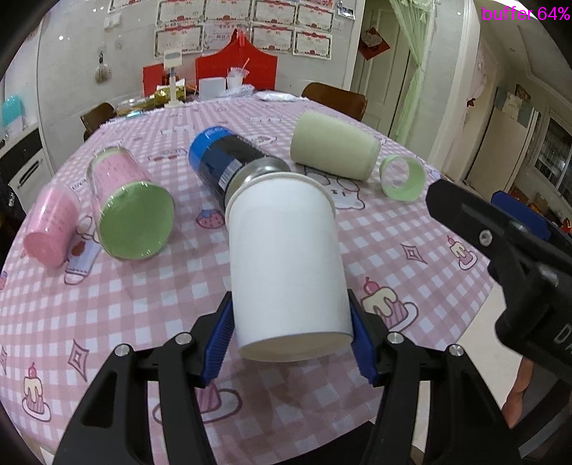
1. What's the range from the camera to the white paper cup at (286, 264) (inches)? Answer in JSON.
{"answer_in": 3.6}
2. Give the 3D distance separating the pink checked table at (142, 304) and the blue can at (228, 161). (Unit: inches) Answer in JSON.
{"answer_in": 5.0}
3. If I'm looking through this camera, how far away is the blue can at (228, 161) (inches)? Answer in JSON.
{"answer_in": 6.4}
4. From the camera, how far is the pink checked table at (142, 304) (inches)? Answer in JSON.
{"answer_in": 5.1}
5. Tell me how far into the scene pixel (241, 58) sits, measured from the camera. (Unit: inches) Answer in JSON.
{"answer_in": 31.0}
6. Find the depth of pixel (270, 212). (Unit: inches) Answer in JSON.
{"answer_in": 4.2}
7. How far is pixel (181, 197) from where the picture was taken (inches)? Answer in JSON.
{"answer_in": 8.7}
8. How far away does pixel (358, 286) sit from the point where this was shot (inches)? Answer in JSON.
{"answer_in": 6.4}
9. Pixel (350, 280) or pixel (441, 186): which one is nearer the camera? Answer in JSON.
{"answer": "pixel (441, 186)"}
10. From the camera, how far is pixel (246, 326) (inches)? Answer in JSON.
{"answer_in": 3.4}
